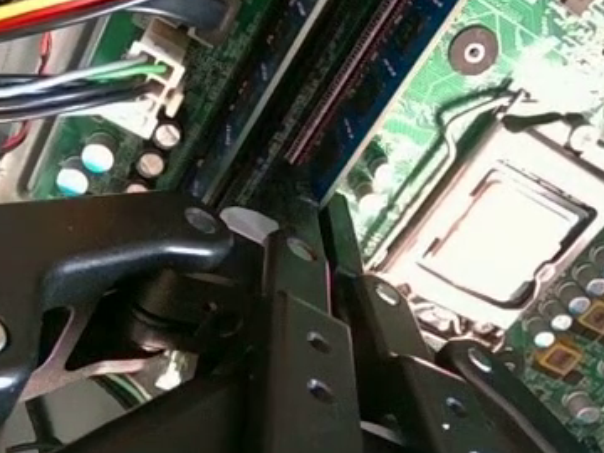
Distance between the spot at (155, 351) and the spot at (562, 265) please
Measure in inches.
I get 5.1 in.
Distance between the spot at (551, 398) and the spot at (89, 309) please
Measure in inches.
I get 7.1 in.
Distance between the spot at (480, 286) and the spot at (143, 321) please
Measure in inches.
I get 4.6 in.
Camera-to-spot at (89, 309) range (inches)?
About 3.9 in.
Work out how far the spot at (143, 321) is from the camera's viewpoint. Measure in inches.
Close to 4.3 in.
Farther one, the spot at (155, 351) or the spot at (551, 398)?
I think the spot at (551, 398).
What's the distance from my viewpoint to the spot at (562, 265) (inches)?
I'd say 7.6 in.
